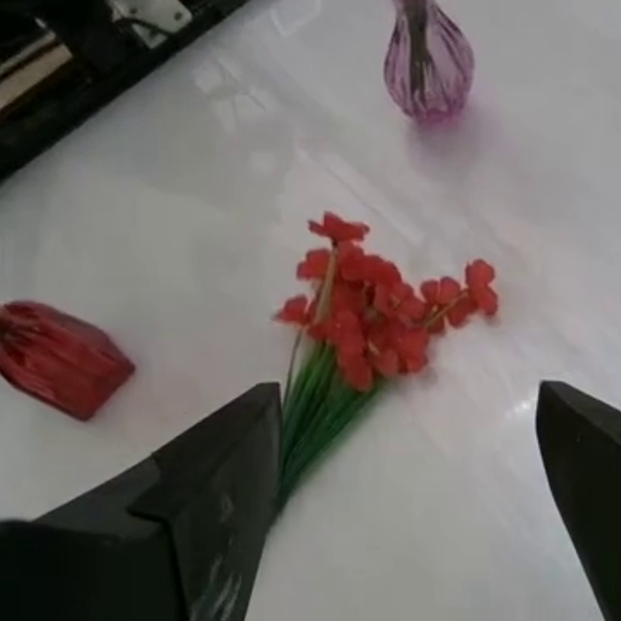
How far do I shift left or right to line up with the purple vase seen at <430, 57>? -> 3.4 cm right
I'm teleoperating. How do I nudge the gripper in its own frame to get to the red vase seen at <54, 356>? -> 20.8 cm left, then 9.5 cm down, then 22.6 cm forward
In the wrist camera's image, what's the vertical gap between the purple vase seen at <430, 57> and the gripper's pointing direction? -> 8.4 cm up
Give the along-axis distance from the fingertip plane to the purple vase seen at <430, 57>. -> around 30.7 cm
